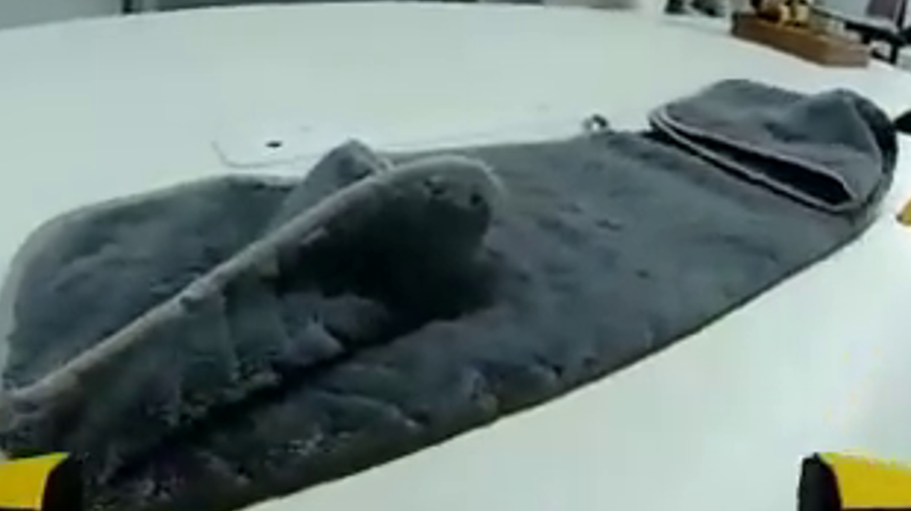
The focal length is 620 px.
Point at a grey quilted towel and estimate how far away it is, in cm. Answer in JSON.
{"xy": [233, 342], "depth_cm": 15.4}
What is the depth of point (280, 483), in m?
0.145
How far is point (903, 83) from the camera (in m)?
1.127
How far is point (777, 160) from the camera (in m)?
0.347
